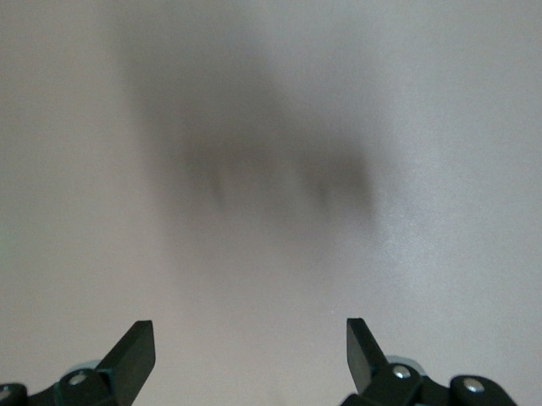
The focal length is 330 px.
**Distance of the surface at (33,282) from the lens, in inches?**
Close to 15.4 inches.

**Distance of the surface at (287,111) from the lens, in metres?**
0.290 metres, roughly.

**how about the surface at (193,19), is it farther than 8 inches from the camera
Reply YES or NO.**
YES.

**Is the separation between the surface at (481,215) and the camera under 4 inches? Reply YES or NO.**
NO.

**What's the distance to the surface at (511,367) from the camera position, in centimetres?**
I'd estimate 26.4 centimetres.

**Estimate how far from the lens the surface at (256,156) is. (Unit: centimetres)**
Roughly 30.2 centimetres.

